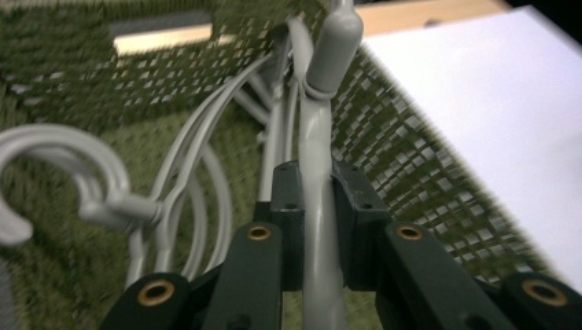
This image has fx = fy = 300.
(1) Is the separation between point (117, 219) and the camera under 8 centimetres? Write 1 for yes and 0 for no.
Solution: 0
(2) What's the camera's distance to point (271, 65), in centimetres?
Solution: I'd estimate 28.5 centimetres.
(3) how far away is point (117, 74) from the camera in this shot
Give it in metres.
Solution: Roughly 0.255 metres.
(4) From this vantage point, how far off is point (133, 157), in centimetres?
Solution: 27.1 centimetres from the camera.
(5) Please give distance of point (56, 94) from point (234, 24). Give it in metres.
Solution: 0.159 metres or so.
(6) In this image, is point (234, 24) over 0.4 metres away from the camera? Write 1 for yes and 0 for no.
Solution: 0
